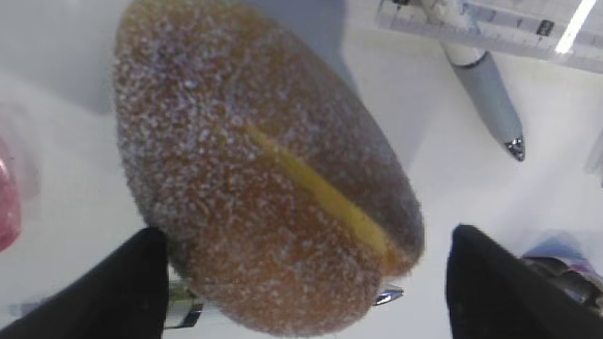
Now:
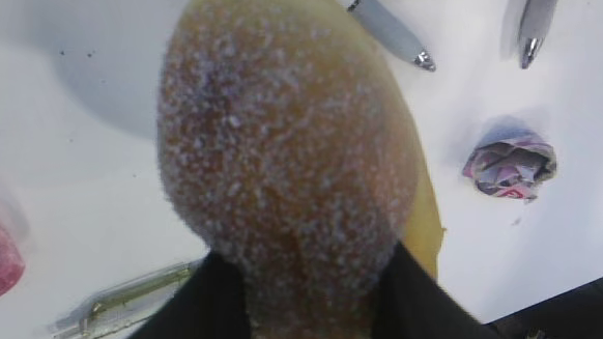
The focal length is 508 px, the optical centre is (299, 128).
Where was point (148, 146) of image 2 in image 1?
hidden
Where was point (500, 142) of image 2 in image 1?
[555, 258]
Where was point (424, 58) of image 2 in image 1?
[516, 143]
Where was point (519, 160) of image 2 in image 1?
[569, 284]
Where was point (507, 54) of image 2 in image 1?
[591, 167]
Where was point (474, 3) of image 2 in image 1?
[585, 104]
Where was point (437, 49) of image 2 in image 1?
[532, 139]
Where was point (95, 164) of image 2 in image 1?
hidden
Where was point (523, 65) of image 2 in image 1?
out of view
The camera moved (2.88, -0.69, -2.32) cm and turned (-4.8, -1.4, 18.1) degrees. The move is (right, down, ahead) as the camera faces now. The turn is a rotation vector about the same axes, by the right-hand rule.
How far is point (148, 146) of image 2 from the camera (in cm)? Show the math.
Same point in image 1: hidden, so can't triangulate
Depth ≈ 18.4 cm
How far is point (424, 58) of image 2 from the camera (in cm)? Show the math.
Same point in image 1: (516, 143)
Lens distortion: small
With the camera's turn undone = (516, 143) rotated by (4.8, 1.4, -18.1) degrees = (519, 30)
Parallax in x = 519 − 424 = 95 px
Pixels from centre = 519 − 299 = 220 px
Depth = (focal length × move right − pixels from centre × move ahead) / parallax = (508 × 2.88 − 220 × (-2.32)) / 95 = (1463.04 − (-510.4)) / 95 = 1973.44 / 95 = 20.8 cm
